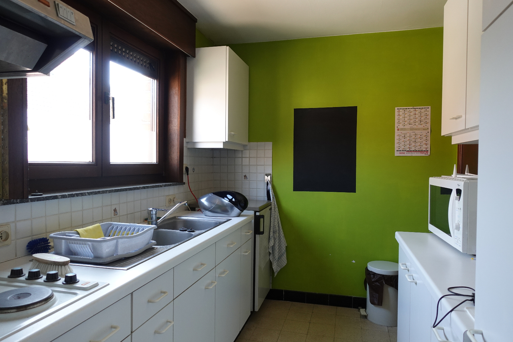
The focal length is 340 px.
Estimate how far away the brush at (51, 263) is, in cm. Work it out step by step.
Edges: (29, 266), (73, 271)
Physical span across the line of sight: about 15.1 cm
Apparent span = sqrt((73 - 29)^2 + (271 - 266)^2) = 44 px
Distance from the camera = focal length * physical span / apparent span = 340 * 15.1 / 44 = 116.7 cm
